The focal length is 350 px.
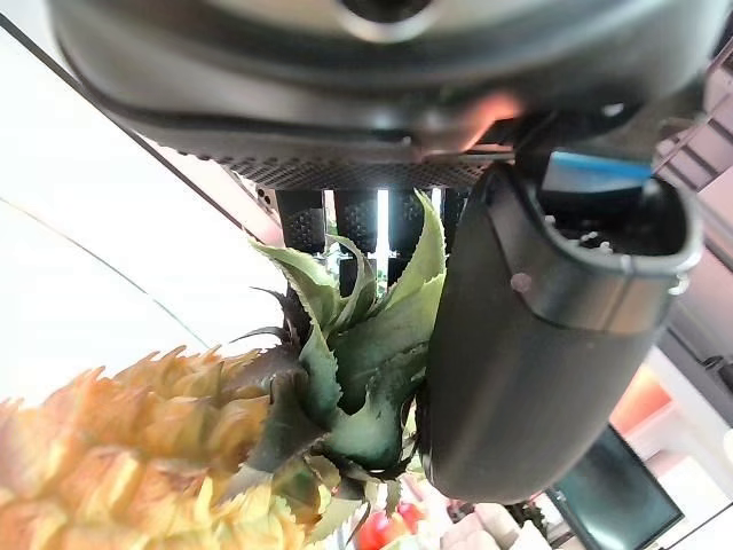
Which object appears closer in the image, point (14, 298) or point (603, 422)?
point (603, 422)

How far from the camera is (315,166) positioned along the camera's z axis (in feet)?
0.224

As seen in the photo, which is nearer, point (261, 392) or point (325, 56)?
point (325, 56)

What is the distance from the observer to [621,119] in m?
0.048

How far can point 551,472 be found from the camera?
0.076m

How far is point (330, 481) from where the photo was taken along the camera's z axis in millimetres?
94

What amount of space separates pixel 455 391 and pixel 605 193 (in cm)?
4.5

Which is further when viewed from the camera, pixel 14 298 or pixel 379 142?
pixel 14 298

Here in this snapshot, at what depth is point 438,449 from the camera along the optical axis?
8.3 centimetres

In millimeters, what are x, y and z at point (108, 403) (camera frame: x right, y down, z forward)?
(-73, 31, 93)

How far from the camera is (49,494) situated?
0.076m

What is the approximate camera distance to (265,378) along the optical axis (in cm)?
9.8

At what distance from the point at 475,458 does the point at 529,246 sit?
52 millimetres

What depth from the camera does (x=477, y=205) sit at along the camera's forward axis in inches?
2.22

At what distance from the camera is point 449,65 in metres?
0.042

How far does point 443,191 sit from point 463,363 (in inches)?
2.11

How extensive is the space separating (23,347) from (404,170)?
0.270m

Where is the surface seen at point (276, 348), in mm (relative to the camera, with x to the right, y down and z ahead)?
(-31, 18, 103)

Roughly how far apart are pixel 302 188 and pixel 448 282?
45 mm

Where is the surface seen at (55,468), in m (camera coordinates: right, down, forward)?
(-0.077, 0.042, 0.080)

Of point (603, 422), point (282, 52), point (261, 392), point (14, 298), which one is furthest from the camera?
point (14, 298)

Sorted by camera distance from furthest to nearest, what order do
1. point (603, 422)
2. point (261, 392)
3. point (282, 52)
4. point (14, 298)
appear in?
point (14, 298), point (261, 392), point (603, 422), point (282, 52)

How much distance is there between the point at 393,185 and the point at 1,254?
303 millimetres
